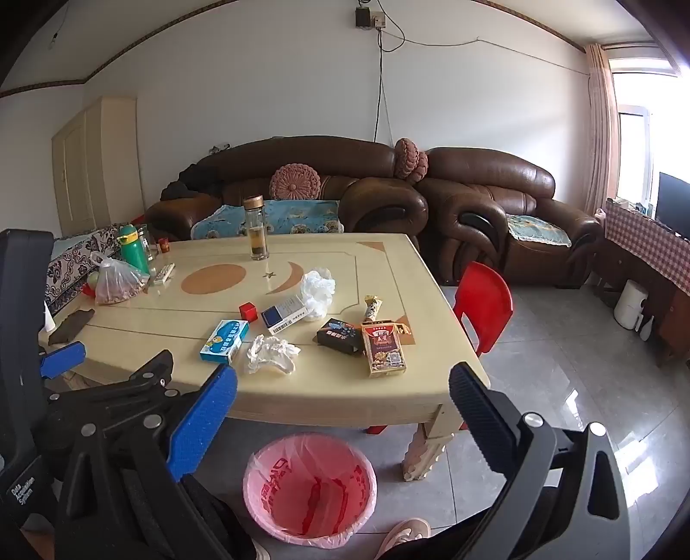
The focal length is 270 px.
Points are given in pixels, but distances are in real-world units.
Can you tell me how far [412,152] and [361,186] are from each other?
0.633 meters

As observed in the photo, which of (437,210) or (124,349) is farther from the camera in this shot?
(437,210)

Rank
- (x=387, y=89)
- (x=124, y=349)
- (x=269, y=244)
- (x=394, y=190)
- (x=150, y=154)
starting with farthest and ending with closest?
(x=150, y=154), (x=387, y=89), (x=394, y=190), (x=269, y=244), (x=124, y=349)

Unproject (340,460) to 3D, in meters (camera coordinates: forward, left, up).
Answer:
(0.502, 0.004, -0.375)

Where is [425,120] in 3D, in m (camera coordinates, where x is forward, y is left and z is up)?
(1.813, -0.702, 1.438)

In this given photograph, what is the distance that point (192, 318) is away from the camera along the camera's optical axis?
546mm

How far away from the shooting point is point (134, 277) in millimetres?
631

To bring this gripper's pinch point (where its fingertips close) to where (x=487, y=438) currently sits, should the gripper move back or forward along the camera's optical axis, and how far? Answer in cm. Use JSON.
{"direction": "back", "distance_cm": 5.2}

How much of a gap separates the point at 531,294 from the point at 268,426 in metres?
1.784

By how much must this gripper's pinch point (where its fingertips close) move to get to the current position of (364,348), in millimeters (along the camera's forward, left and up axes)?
(302, -36, -58)

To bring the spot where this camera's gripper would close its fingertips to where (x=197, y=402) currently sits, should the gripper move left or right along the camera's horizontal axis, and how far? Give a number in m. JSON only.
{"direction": "left", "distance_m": 0.067}

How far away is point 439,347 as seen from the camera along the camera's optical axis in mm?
464

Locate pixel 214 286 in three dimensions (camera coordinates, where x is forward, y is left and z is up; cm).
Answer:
(68.0, 35.6, 1.4)

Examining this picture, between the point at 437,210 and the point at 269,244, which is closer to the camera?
the point at 269,244

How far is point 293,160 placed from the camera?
1792 millimetres

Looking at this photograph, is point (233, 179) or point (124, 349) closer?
point (124, 349)

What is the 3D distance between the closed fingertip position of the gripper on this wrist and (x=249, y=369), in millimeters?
321

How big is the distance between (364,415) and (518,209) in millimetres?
2120

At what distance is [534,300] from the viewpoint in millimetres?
1440

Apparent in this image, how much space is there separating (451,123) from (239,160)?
1.797 m

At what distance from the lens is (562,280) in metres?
1.482

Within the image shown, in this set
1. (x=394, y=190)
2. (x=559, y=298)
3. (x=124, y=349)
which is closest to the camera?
(x=124, y=349)

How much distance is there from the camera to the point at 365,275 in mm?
728

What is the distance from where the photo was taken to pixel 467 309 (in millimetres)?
764

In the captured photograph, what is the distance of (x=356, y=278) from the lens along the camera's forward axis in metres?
0.711

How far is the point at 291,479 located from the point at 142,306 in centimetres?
61.0

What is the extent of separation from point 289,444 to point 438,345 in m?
0.373
